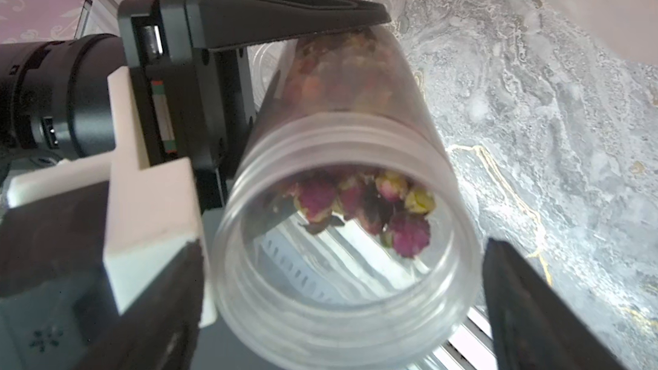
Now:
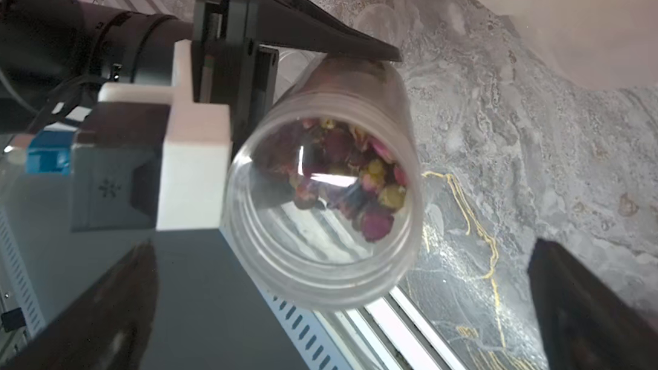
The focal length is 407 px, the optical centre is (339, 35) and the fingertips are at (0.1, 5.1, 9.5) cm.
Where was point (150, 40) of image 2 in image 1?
[81, 74]
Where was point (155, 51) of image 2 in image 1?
[91, 87]
